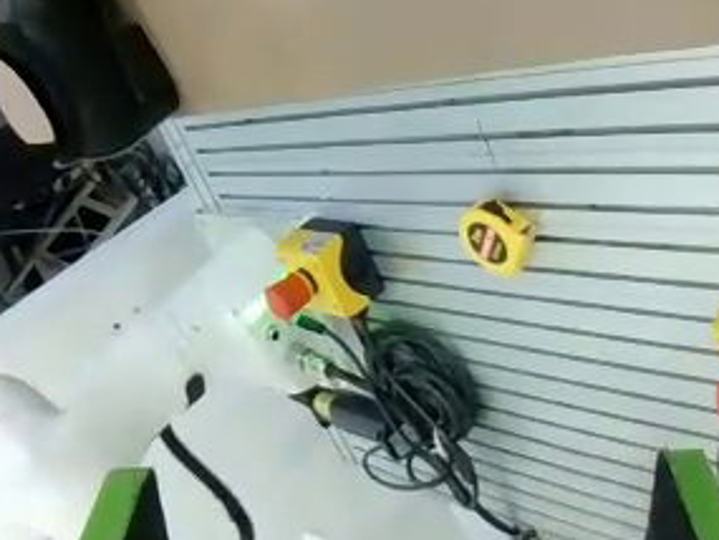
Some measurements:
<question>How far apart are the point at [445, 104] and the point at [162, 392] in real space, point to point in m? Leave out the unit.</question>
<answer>0.439</answer>
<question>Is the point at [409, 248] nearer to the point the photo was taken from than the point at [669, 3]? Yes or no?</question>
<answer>No.</answer>
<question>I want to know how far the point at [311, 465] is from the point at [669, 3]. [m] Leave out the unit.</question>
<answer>1.189</answer>
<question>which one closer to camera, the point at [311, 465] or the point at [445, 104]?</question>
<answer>point at [445, 104]</answer>
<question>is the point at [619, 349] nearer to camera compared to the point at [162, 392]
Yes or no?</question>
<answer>Yes.</answer>
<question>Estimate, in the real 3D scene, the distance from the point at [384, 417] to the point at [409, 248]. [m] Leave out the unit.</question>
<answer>0.251</answer>
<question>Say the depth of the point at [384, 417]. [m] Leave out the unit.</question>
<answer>1.014</answer>
